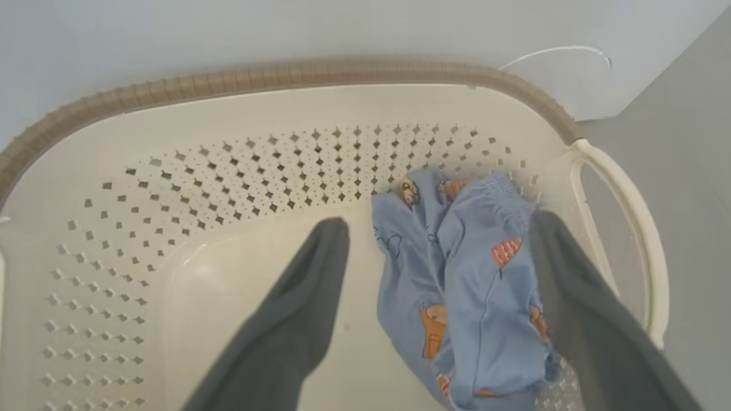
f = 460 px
[request] Need depth of point [120, 53] from the camera.
[reply] around 23.8 centimeters
[request] Can you estimate how far point [357, 379] is from point [46, 166]?
[reply] around 21.8 centimeters
[request] Tell me how far it is between point [120, 53] and point [53, 217].
[reply] around 9.1 centimeters
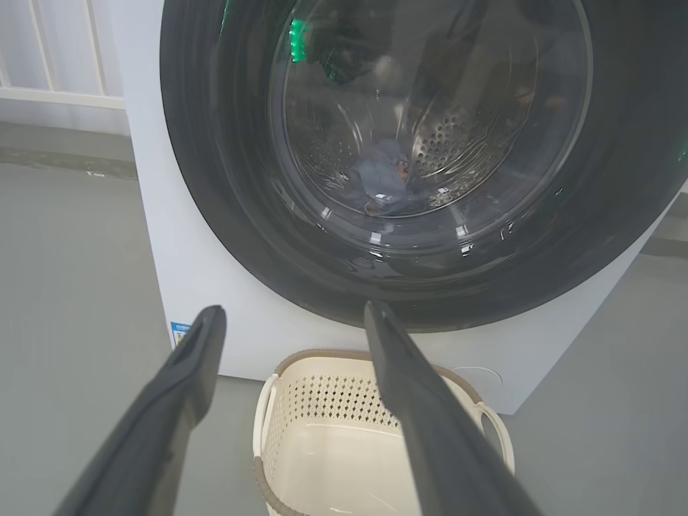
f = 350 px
[request] Need depth of point [390, 259] from the camera.
[reply] around 40.1 centimeters
[request] Can you estimate how far point [390, 259] is from point [482, 271]?
[reply] around 9.7 centimeters
[request] Tell me how far it is between point [62, 312] and point [461, 177].
[reply] around 74.4 centimeters
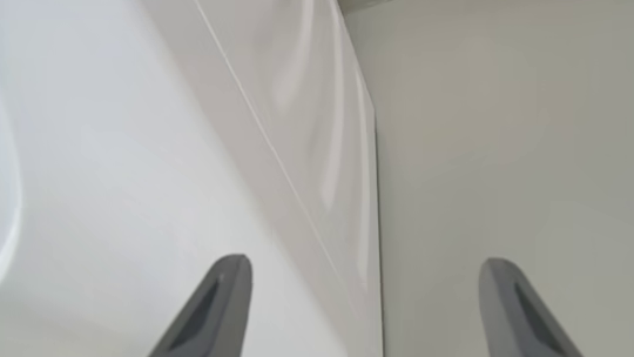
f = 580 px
[request] Need depth of point [368, 15] from the camera.
[reply] around 91.4 centimeters
[request] Can you estimate how far point [353, 348] is from point [315, 78]?
[reply] around 20.5 centimeters
[request] Tell me how far it is between point [368, 15] and point [237, 202].
[reply] around 69.8 centimeters
